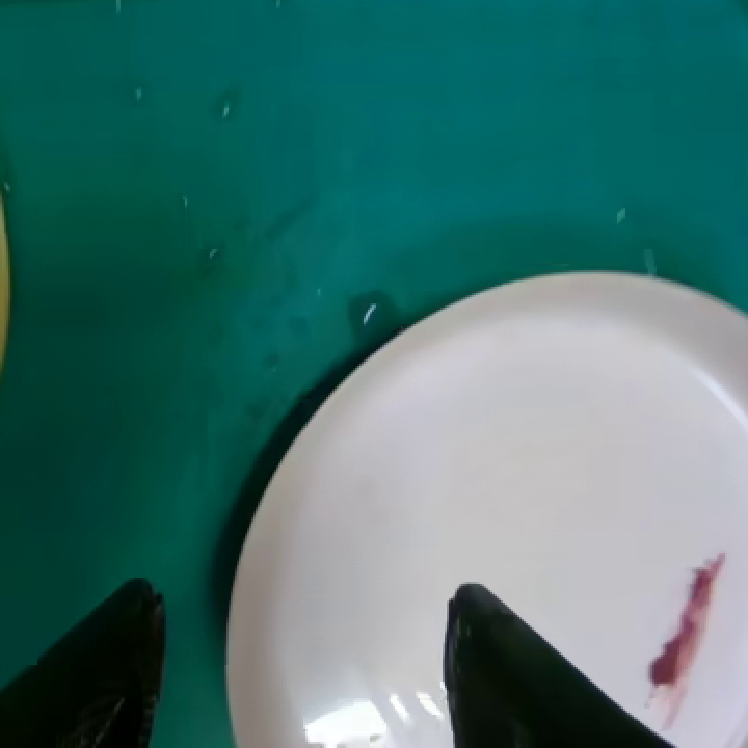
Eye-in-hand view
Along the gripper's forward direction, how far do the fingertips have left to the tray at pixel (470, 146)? Estimated 12.8 cm.
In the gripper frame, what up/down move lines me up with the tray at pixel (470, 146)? Shift 4.7 cm up.
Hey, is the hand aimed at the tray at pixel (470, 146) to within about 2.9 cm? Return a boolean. False
